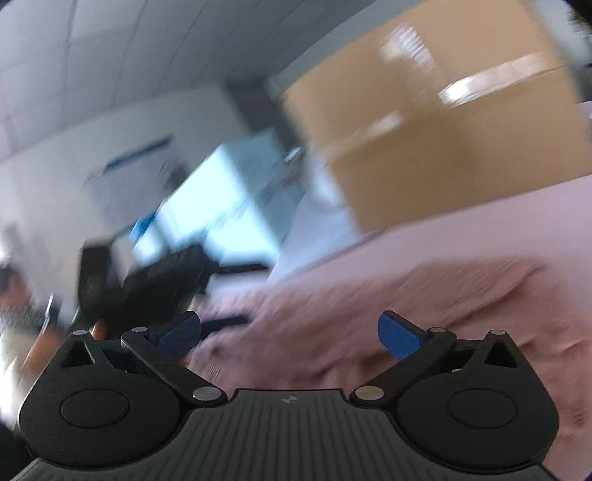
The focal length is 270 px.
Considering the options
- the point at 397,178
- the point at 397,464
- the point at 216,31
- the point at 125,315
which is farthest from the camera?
the point at 216,31

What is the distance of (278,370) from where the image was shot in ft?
0.761

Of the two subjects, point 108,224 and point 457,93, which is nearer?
point 457,93

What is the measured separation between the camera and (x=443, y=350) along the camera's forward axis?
0.072m

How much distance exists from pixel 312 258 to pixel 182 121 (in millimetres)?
3355

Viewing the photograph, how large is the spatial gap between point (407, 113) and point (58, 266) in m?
2.846

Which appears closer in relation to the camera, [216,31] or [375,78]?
[375,78]

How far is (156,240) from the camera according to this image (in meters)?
1.109

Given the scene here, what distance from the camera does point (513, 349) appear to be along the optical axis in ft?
0.203

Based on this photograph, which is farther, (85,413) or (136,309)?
(136,309)

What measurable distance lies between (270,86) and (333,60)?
14.944 feet

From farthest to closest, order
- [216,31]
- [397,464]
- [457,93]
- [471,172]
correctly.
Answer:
[216,31]
[471,172]
[457,93]
[397,464]

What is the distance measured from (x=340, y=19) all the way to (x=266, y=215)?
3.873m

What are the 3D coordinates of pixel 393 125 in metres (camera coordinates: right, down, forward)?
(0.145, -0.167, 0.336)

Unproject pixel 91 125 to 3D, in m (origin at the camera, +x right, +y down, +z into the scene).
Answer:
(-2.201, -1.376, 2.313)

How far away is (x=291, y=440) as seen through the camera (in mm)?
43

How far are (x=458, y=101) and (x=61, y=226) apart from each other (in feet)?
9.769

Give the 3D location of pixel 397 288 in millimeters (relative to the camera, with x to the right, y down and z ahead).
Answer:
(102, 38, 243)

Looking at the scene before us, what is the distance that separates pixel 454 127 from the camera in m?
0.285

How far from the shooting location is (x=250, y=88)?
152.51 inches

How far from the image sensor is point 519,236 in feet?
0.689

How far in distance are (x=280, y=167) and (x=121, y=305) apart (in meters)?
0.547

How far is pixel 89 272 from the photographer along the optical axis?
20.2cm
